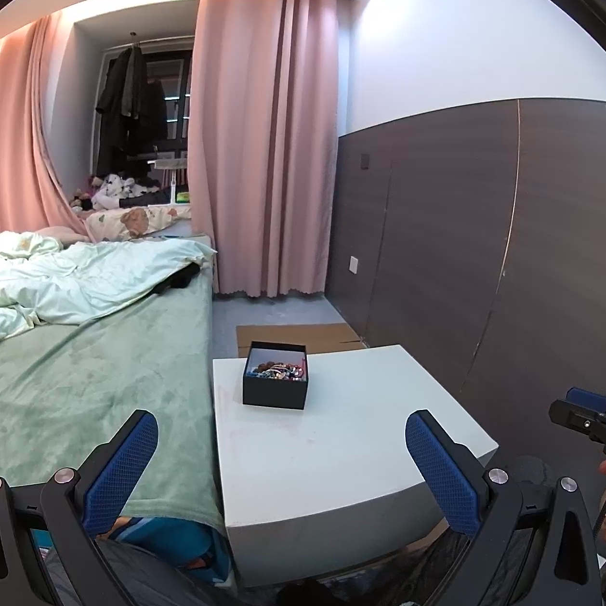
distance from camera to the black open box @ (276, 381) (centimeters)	45.5
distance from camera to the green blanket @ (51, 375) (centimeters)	47.1
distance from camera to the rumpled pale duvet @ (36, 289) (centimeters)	66.1
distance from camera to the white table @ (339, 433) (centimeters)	43.2
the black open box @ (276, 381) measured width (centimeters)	11.0
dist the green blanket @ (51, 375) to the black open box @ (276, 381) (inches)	18.2
